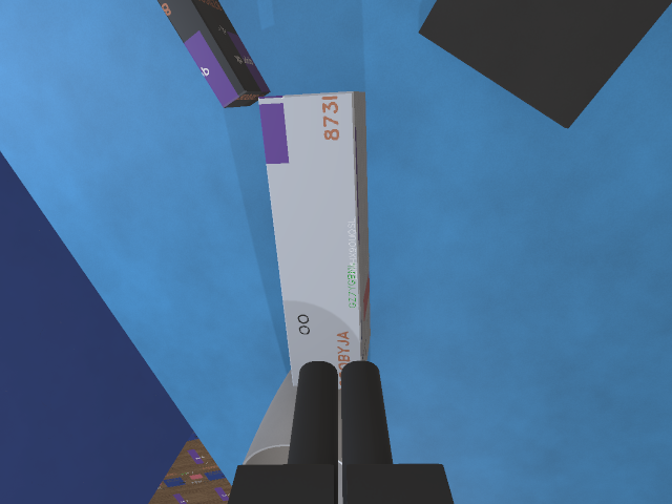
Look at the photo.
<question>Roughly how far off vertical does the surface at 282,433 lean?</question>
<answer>approximately 0 deg</answer>
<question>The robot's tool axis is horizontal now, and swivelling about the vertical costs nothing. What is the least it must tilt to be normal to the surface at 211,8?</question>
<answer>approximately 0 deg</answer>
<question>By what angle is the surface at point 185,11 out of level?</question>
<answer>approximately 0 deg</answer>
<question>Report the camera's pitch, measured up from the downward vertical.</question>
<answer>approximately 24 deg</answer>
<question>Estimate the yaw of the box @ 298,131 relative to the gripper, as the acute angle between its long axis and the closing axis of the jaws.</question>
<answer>approximately 88 deg</answer>
